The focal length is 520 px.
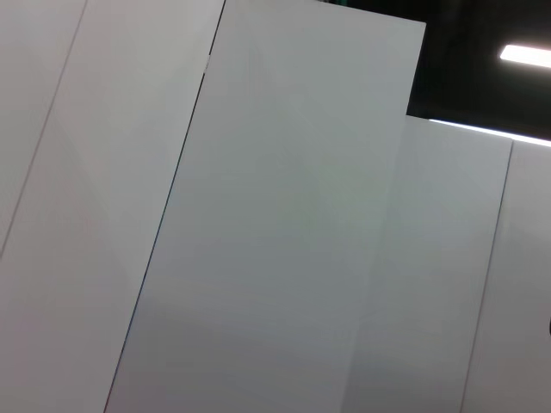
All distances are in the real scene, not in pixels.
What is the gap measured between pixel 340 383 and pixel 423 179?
44.1 centimetres

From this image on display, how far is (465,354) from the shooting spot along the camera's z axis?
981 mm

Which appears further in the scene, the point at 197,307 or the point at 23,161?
the point at 197,307

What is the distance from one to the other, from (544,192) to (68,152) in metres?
0.90

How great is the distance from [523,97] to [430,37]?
2.421ft

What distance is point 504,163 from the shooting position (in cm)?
107.7

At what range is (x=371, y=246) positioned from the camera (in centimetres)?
90.7

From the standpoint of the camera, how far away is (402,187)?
1048 millimetres

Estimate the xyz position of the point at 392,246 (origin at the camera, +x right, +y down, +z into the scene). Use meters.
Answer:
(0.238, 0.073, 1.022)

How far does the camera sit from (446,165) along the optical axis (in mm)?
1066

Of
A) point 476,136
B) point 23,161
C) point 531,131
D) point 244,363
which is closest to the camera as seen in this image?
point 23,161

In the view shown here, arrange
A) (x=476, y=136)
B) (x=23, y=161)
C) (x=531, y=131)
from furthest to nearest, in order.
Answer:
(x=531, y=131)
(x=476, y=136)
(x=23, y=161)

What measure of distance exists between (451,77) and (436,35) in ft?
0.95

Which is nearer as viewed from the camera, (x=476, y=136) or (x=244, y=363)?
(x=244, y=363)

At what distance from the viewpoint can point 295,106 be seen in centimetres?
96.3

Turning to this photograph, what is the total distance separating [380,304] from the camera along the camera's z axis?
992 mm

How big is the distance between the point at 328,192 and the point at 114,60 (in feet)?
1.39

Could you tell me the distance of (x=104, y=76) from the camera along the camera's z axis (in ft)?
2.18

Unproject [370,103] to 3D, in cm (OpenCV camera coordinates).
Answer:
(18.6, -19.5, 97.0)

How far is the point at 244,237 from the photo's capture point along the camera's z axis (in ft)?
2.97

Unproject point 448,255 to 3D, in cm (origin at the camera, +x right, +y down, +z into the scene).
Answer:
(34.7, 9.2, 102.7)

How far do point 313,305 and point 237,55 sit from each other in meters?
0.48
